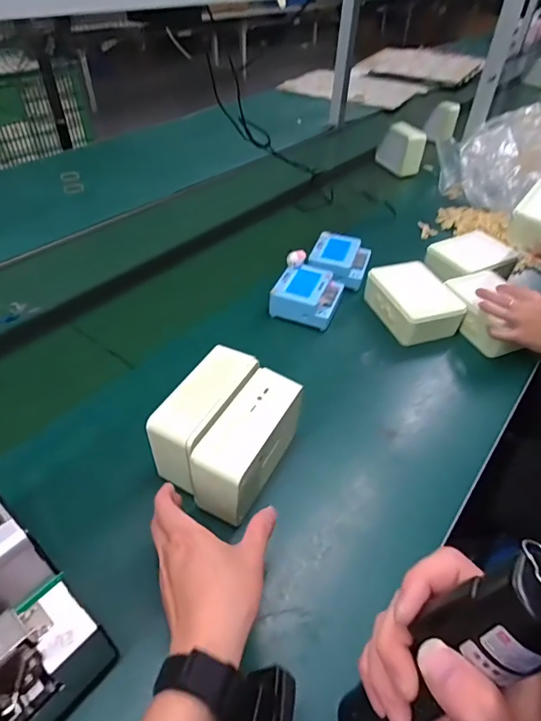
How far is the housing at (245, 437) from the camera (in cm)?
47.3
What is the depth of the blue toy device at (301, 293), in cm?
73.7
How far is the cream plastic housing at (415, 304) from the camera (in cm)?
73.1
